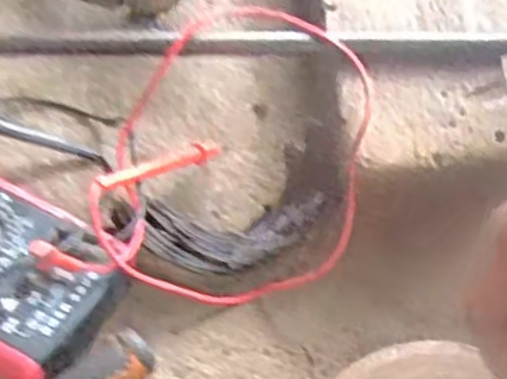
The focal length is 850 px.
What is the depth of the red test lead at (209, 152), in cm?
45.9
